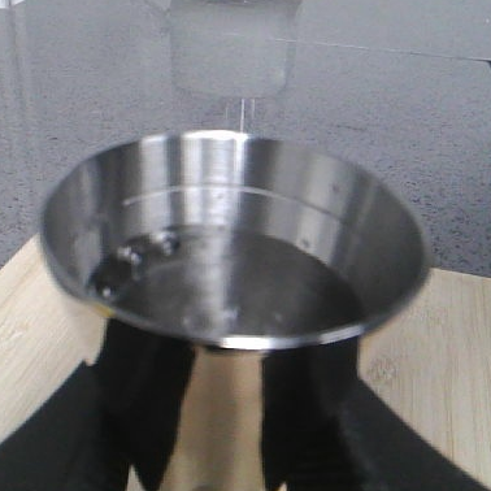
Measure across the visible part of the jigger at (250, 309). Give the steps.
Real span ≈ 4.2 cm
Endpoints: (93, 367), (427, 245)
Apparent span = sqrt((427 - 93)^2 + (367 - 245)^2) = 356 px
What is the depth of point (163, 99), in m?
0.593
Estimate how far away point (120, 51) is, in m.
0.715
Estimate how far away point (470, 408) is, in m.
0.260
